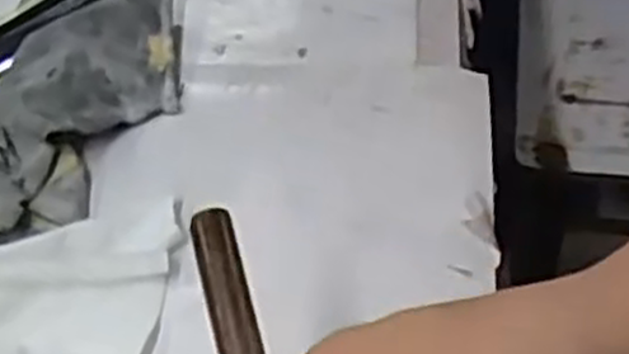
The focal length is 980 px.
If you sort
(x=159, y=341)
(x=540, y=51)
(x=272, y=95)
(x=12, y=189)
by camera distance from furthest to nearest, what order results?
1. (x=540, y=51)
2. (x=272, y=95)
3. (x=12, y=189)
4. (x=159, y=341)

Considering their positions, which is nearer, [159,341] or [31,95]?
[159,341]

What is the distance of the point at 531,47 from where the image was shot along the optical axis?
2.965ft

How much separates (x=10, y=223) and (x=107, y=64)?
9.2 centimetres

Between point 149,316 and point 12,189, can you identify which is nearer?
point 149,316

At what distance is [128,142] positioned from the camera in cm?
41.8

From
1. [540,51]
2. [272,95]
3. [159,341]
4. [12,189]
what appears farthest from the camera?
[540,51]

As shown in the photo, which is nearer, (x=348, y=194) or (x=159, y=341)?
(x=159, y=341)

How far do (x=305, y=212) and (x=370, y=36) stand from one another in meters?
0.113

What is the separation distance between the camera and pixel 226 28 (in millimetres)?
475

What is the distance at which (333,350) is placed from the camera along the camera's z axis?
251 millimetres

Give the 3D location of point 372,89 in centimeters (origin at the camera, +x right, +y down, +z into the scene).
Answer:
(2.6, -3.9, 43.5)

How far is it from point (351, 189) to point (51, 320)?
0.127 meters

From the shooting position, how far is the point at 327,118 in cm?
43.0

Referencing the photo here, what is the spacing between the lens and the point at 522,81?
0.873 metres

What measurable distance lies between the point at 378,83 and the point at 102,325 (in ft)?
0.539

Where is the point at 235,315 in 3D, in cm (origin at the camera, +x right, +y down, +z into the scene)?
(-2.0, 3.5, 25.2)

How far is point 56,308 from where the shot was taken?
1.163ft

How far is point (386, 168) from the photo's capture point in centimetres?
40.3

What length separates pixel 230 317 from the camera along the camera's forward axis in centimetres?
25.2

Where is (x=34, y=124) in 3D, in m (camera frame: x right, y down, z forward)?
(-0.115, -0.021, 0.401)

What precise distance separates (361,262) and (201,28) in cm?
16.4

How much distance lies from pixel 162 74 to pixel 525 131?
18.08 inches
